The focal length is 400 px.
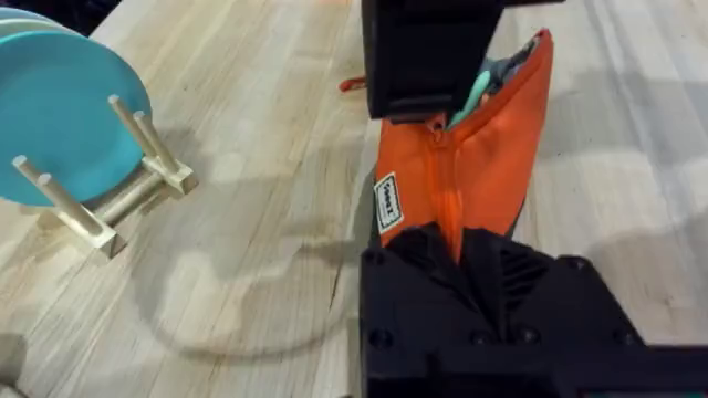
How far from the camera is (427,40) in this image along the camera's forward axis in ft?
0.393

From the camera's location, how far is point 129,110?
286mm

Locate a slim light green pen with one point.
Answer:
(477, 91)

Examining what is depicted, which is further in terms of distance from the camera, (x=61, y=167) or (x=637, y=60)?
(x=637, y=60)

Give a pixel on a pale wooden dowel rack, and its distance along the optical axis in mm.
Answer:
(73, 207), 248 mm

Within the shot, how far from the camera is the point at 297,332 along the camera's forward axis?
0.247m

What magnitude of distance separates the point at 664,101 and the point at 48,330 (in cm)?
51.2

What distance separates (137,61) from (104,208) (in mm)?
189

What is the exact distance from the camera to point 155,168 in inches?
11.97

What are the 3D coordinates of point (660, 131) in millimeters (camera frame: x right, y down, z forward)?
(262, -61, 340)

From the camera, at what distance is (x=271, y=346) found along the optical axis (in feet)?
0.796

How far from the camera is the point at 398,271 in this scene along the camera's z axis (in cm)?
13.3

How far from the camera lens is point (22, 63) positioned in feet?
0.757

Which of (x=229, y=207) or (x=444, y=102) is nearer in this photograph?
(x=444, y=102)

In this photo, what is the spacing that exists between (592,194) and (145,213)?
1.100ft

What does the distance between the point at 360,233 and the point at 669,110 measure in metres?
0.302

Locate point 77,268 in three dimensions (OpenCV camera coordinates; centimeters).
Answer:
(-18.6, 4.4, 27.4)

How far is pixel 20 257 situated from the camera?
28.0 centimetres

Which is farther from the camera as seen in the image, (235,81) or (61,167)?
(235,81)
